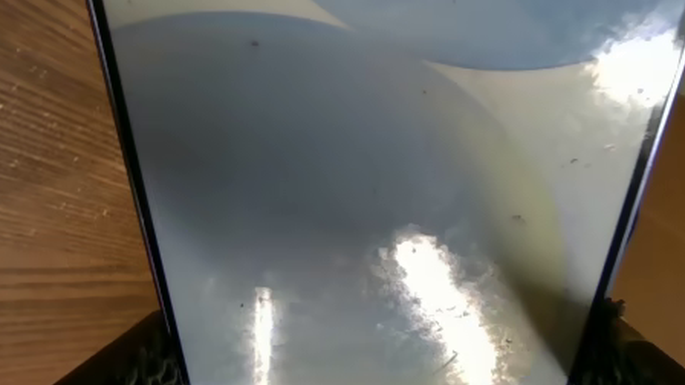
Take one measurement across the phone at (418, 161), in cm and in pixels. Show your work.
Real span ~ 7.5 cm
Endpoints: (126, 161), (652, 161)
Apparent span = 652 - 126 = 526 px
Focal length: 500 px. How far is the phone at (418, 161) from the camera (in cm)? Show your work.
Depth = focal length * real span / apparent span = 500 * 7.5 / 526 = 7.1 cm
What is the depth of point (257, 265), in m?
0.08
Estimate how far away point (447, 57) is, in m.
0.06
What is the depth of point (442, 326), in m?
0.08
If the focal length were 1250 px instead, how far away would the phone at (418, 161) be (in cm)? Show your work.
Depth = focal length * real span / apparent span = 1250 * 7.5 / 526 = 17.8 cm
